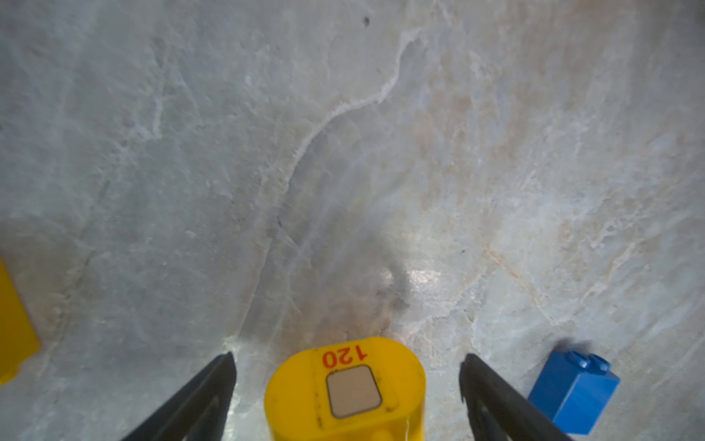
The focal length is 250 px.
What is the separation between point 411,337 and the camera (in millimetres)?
123

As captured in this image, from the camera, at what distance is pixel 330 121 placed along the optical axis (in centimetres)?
9.1

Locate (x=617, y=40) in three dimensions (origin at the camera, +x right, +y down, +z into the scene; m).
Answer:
(0.113, -0.072, 0.103)

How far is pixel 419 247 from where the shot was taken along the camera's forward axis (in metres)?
0.111

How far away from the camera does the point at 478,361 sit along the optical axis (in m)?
0.086

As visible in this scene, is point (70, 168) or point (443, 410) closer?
point (70, 168)

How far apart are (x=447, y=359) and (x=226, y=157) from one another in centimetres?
13.8

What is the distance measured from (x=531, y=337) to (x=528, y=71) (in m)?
0.127

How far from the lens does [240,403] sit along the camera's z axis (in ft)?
0.379

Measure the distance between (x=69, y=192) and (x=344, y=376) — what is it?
0.373 ft

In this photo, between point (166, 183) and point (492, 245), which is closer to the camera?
point (166, 183)

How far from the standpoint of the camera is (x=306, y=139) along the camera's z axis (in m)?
0.091

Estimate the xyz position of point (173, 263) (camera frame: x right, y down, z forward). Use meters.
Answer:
(-0.066, 0.013, 0.094)

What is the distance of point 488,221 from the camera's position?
114 mm

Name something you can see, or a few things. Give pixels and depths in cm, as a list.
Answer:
- table [343,153]: 9.5 cm
- blue brick [572,393]: 13.4 cm
- yellow brick [345,393]: 9.1 cm

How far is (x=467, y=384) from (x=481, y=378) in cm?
1.1

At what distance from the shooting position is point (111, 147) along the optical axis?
82 millimetres

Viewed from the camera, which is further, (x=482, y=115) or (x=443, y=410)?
(x=443, y=410)
